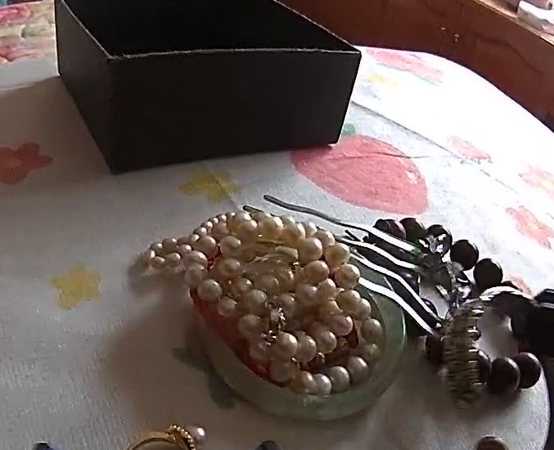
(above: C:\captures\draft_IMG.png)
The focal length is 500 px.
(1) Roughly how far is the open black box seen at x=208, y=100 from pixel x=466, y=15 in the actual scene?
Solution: approx. 147.1 cm
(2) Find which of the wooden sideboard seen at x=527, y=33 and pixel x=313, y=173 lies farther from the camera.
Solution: the wooden sideboard seen at x=527, y=33
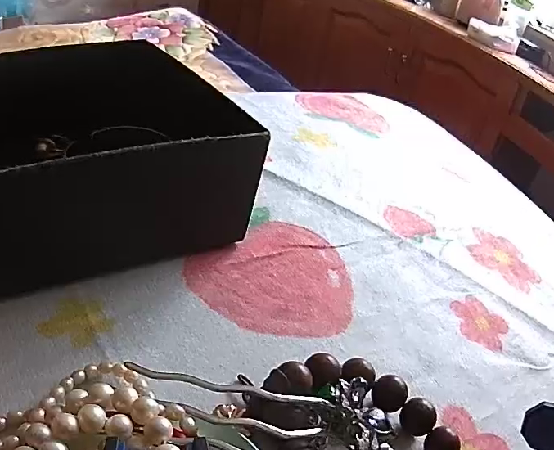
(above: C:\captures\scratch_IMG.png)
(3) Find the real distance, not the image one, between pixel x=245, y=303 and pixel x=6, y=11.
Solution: approx. 190.5 cm
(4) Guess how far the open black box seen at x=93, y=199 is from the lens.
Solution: approx. 16.7 cm
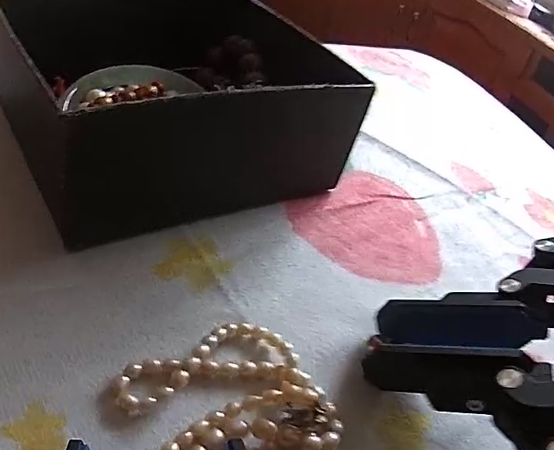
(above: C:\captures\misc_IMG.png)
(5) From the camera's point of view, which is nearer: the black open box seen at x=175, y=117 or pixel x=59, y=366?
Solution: pixel x=59, y=366
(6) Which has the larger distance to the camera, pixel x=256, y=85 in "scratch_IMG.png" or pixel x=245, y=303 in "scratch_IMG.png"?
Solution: pixel x=256, y=85 in "scratch_IMG.png"
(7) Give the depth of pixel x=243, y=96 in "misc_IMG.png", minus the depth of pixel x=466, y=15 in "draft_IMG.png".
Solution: -123.5 cm
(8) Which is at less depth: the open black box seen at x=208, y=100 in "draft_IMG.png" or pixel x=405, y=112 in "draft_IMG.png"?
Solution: the open black box seen at x=208, y=100 in "draft_IMG.png"
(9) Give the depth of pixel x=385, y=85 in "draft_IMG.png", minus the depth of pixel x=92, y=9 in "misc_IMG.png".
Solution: 15.1 cm
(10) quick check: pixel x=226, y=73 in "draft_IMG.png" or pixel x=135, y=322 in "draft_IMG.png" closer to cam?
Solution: pixel x=135, y=322 in "draft_IMG.png"
